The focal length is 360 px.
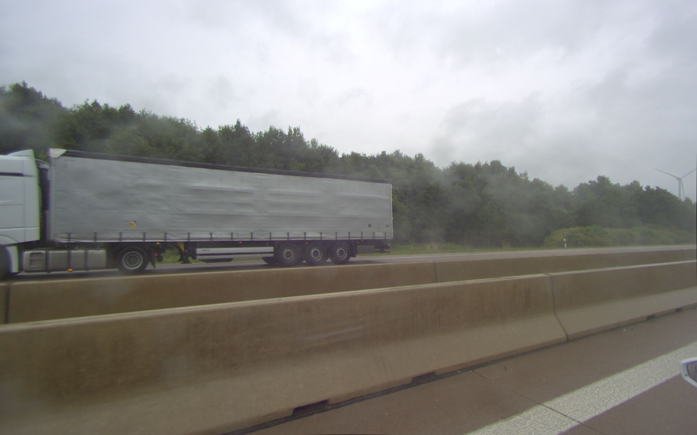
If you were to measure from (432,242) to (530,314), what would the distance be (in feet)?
137

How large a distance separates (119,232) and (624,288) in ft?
45.7

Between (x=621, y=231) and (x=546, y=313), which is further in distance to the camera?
(x=621, y=231)

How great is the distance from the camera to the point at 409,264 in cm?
649

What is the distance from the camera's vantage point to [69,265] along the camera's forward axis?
11597 millimetres

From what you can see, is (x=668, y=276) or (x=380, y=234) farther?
(x=380, y=234)

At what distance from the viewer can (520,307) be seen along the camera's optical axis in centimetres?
440

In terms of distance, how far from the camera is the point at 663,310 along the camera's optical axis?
599 centimetres

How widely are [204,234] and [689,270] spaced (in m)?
14.1

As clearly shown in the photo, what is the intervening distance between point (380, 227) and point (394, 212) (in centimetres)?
117

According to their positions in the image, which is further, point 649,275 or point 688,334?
point 649,275

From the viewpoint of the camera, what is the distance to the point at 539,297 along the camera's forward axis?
15.2 ft

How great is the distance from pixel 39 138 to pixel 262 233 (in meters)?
34.0

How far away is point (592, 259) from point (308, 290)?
8434 mm

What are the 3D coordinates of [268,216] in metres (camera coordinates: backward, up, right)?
(-15.14, 0.15, -3.48)

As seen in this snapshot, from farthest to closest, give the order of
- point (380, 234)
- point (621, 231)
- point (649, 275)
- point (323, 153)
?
1. point (323, 153)
2. point (621, 231)
3. point (380, 234)
4. point (649, 275)

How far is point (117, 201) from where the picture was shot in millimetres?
12280

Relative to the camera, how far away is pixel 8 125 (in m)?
34.9

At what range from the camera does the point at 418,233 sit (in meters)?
18.5

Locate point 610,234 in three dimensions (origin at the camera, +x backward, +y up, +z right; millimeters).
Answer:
(-52798, -2070, 38370)

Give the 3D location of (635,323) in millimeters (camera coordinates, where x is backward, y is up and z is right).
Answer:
(-5489, -1520, 4369)

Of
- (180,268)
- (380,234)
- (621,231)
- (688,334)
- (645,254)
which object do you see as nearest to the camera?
(180,268)

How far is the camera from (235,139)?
44905mm
